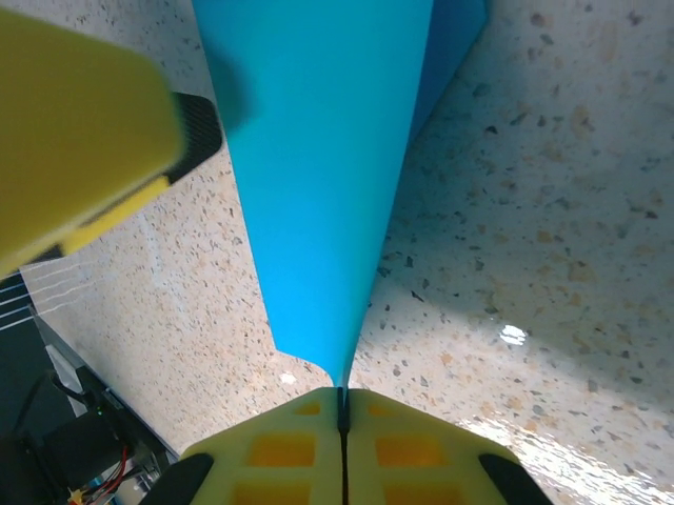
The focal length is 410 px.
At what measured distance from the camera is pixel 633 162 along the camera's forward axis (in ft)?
0.233

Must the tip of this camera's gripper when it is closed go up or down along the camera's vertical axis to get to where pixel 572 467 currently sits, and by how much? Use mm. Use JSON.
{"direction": "down", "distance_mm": 17}

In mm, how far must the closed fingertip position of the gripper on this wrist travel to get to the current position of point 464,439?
33

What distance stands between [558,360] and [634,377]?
0.014m

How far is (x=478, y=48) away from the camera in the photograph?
0.266ft

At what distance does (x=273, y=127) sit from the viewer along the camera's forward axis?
12.5 centimetres

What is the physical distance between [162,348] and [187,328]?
5.7 centimetres

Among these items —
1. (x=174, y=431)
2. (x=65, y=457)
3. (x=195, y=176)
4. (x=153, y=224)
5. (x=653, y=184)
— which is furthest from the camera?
(x=65, y=457)

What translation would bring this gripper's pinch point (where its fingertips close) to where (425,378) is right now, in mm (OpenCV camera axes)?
(25, 2, 30)

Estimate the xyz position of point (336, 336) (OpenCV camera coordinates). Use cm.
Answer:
(-0.1, 2.6, 13.5)

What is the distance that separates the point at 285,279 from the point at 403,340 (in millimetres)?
48

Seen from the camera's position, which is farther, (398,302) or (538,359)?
(398,302)

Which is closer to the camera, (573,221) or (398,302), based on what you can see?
(573,221)

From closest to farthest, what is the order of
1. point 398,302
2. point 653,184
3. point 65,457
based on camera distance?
point 653,184 → point 398,302 → point 65,457

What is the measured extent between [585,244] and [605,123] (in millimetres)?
23

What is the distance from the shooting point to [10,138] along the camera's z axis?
0.046m

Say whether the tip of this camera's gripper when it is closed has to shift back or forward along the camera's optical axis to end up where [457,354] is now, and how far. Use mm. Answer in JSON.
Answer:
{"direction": "forward", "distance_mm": 19}

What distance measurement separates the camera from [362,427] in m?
0.071

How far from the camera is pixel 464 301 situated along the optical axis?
0.342 ft

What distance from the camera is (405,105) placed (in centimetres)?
9.1

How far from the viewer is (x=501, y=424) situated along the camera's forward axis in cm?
11.0

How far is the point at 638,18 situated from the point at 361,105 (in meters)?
0.055

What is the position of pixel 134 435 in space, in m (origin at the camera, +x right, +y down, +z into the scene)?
(-0.196, 0.171, 0.391)

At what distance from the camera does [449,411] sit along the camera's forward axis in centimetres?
12.1

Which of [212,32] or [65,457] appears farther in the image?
[65,457]

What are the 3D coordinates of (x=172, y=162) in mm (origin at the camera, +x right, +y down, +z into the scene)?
(-25, -14, 62)
